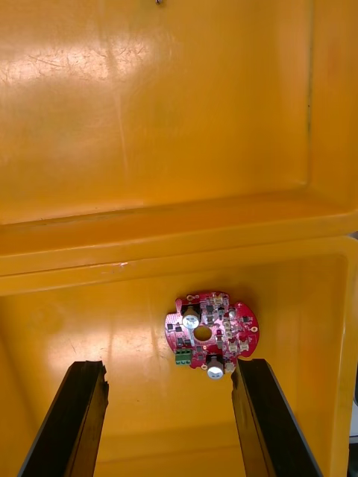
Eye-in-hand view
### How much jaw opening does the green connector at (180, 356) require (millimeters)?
15 mm

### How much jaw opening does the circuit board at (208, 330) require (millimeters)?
91 mm

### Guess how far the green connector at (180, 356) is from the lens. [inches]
11.3 in

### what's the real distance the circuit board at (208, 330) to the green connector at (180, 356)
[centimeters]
3.7 cm

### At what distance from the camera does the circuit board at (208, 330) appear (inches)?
11.4 in

